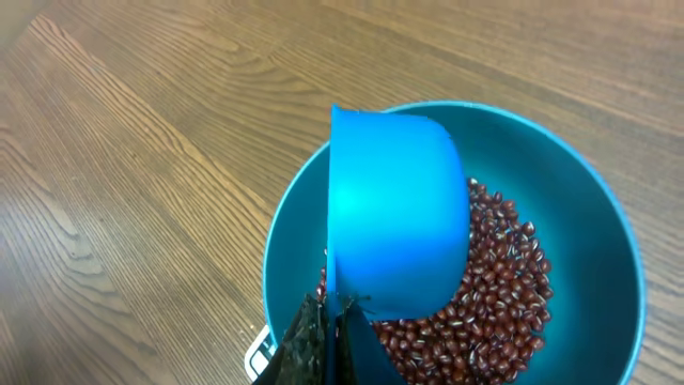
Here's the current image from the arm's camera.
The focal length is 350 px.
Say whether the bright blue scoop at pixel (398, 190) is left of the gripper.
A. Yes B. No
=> B.
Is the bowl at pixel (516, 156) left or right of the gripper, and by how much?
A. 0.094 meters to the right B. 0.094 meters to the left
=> A.
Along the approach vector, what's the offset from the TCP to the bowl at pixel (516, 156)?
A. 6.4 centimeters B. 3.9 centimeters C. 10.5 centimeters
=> C.
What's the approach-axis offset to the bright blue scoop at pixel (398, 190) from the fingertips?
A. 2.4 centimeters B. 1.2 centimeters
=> A.
